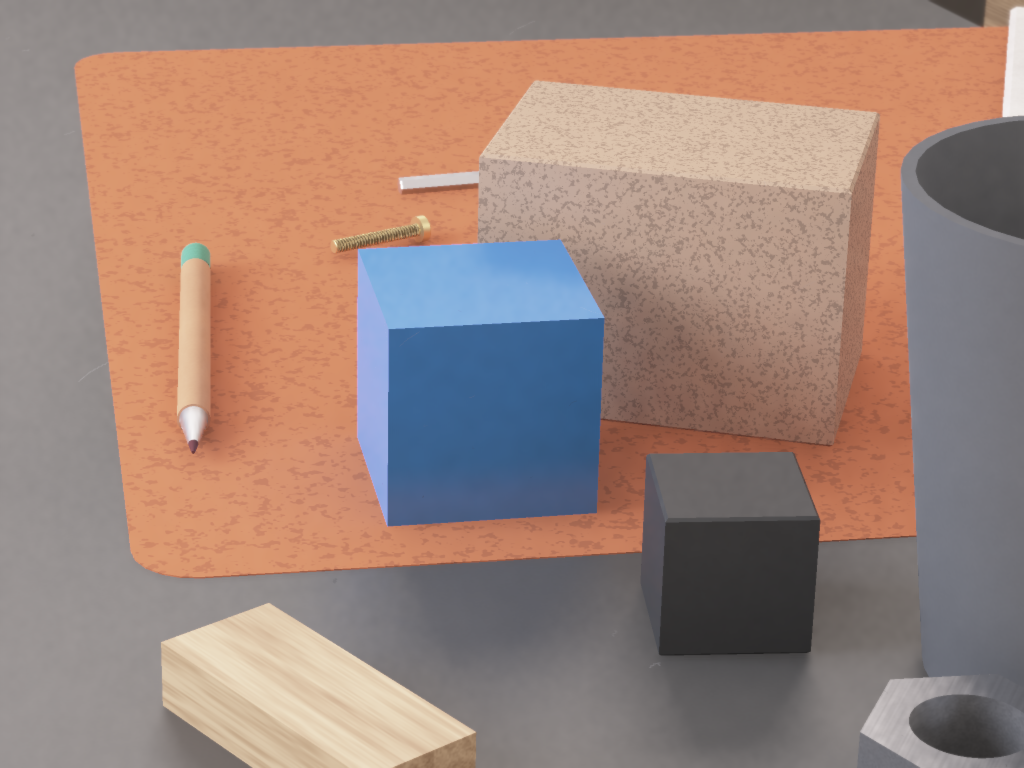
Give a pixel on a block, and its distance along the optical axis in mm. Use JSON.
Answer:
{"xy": [478, 382], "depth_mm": 676}

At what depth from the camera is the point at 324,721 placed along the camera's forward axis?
0.577m

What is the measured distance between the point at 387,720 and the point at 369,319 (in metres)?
0.145

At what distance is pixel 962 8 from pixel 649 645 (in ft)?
8.162

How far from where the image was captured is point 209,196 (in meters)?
0.885

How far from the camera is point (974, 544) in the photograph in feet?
1.955

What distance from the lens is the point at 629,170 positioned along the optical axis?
715mm

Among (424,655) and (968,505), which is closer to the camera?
(968,505)

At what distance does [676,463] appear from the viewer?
0.646m

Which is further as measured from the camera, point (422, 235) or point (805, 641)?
point (422, 235)

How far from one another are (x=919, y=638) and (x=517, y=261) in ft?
0.450

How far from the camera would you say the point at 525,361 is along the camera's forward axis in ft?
2.219

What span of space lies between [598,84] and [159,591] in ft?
1.255

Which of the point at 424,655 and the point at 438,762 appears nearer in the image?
the point at 438,762

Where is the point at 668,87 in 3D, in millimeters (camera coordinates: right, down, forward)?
(53, -100, 991)

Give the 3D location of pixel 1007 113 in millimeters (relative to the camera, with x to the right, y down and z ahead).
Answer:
(158, -86, 939)

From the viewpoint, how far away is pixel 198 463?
0.716 meters

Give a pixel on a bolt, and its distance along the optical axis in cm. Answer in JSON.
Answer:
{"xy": [385, 236], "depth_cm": 84.6}

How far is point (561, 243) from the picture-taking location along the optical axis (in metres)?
0.718
